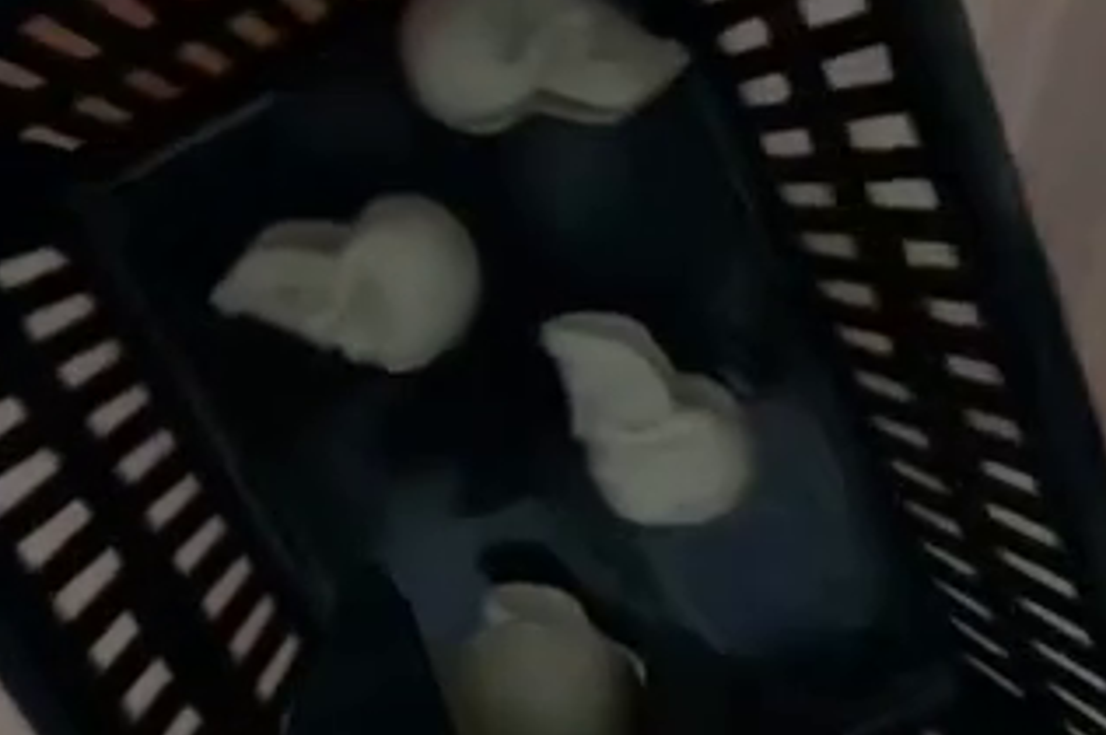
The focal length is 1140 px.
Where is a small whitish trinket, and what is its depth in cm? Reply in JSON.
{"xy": [365, 285], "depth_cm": 14.0}
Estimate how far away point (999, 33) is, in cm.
15.3
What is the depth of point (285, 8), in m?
0.131
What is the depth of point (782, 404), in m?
0.165
